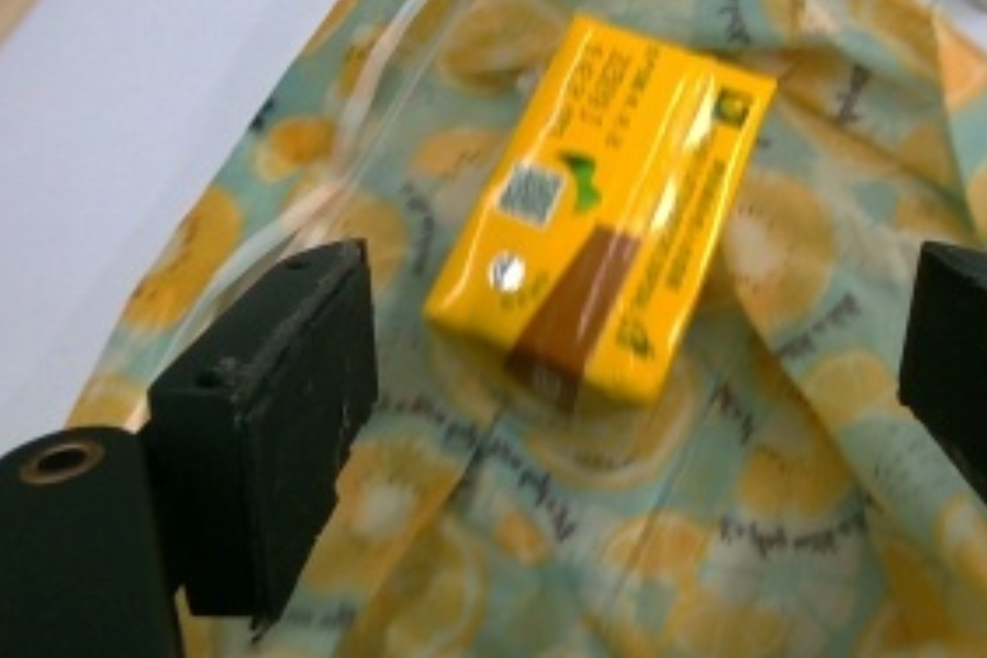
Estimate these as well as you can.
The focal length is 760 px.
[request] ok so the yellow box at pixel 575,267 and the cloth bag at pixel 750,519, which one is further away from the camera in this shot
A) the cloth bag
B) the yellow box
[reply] A
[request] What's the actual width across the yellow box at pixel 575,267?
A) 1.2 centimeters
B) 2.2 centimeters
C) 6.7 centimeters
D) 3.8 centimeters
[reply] D
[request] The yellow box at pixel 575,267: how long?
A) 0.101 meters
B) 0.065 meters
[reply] B
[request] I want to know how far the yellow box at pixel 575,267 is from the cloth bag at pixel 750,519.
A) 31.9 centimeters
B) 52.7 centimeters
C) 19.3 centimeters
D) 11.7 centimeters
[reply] D
